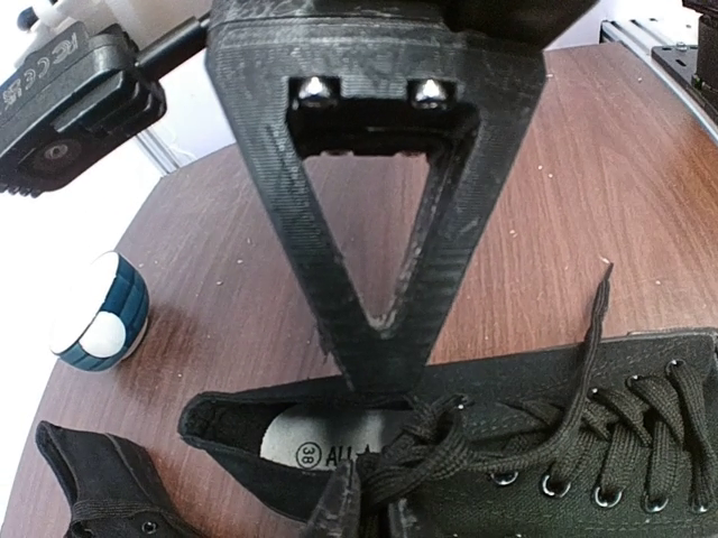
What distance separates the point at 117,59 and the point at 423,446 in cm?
12.3

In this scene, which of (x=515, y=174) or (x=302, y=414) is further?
(x=515, y=174)

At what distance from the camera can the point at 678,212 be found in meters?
0.17

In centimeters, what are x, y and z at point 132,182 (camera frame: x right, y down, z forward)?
(-40.8, -17.0, 55.1)

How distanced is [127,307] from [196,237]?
0.411 feet

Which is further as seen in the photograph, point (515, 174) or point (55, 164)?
point (515, 174)

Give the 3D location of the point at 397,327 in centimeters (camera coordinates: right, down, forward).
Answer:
(0.6, 1.0, 7.7)

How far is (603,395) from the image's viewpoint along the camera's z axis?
101 millimetres

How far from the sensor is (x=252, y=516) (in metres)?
0.17

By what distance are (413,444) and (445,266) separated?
0.05m

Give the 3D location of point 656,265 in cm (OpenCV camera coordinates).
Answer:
(15.2, -0.8, 15.9)

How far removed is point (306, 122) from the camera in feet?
0.23

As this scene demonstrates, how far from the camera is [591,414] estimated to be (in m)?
0.10

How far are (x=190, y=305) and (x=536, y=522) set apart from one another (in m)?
0.30

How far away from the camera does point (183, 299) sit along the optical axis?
0.31 metres

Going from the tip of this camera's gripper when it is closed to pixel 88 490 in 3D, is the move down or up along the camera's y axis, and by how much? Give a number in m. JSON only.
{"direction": "down", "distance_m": 0.063}

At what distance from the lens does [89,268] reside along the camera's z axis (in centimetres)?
30.7

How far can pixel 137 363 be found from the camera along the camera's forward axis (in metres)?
0.29

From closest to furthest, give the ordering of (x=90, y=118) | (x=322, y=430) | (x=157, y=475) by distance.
(x=90, y=118) < (x=322, y=430) < (x=157, y=475)

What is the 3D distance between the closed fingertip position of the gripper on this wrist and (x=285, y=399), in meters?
0.05

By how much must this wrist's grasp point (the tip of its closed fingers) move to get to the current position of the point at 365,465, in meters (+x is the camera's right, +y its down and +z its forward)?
(-0.002, -0.006, -0.006)

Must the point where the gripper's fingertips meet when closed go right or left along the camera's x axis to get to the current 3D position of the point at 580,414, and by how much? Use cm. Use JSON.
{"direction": "right", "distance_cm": 6.3}

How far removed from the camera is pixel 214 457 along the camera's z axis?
122mm

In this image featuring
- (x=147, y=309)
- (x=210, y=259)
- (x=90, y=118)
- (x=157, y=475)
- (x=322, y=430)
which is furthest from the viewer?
(x=210, y=259)

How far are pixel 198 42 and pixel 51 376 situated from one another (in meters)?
0.50

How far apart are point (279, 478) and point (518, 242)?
0.569 feet
